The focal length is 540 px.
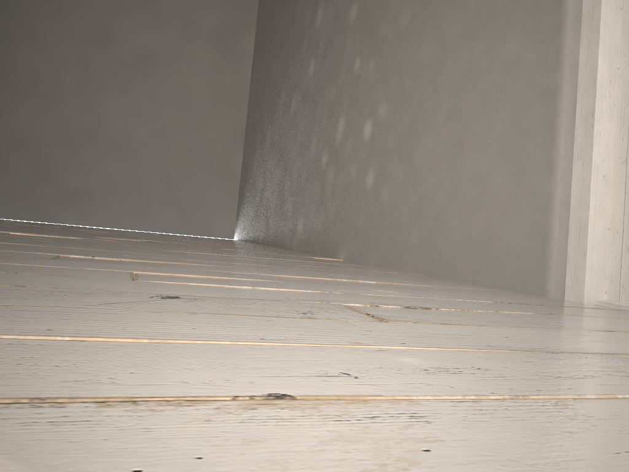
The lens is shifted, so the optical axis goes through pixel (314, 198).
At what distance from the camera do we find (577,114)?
1421 millimetres

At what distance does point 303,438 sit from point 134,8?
18.8 feet

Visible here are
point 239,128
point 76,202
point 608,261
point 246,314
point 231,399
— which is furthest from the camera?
point 239,128

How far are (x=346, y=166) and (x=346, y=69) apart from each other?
0.57 metres

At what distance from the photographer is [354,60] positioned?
287 cm

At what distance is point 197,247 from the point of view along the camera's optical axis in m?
2.53

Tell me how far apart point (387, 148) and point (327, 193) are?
735mm

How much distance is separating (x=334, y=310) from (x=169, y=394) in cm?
46

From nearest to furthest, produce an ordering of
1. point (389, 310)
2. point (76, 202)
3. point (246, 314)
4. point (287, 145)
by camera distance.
point (246, 314)
point (389, 310)
point (287, 145)
point (76, 202)

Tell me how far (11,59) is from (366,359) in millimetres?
5501

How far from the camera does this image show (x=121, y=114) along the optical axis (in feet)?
17.3

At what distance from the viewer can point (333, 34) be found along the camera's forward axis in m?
3.26

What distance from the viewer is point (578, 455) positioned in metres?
0.28

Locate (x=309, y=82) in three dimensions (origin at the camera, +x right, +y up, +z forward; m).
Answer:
(-0.03, 0.78, 3.62)

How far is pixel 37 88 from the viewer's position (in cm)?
503

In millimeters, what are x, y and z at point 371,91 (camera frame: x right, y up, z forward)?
(273, 515, 2616)

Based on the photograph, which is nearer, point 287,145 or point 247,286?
point 247,286

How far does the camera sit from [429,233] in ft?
6.47

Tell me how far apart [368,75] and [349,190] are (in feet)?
1.90

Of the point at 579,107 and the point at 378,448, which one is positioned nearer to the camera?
the point at 378,448

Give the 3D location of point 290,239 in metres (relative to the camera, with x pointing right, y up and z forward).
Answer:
(-0.16, -0.27, 3.63)

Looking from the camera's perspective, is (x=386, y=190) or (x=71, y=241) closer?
(x=71, y=241)

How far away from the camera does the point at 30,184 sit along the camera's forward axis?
498cm
